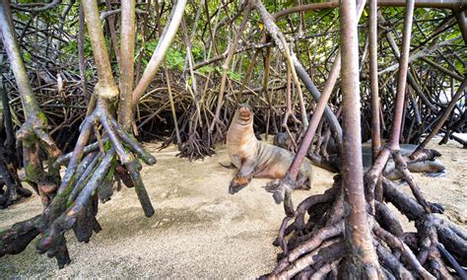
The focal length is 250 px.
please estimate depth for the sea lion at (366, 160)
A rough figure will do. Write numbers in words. two hundred fifty-four centimetres
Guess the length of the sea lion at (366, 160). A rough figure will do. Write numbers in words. one hundred seventy centimetres
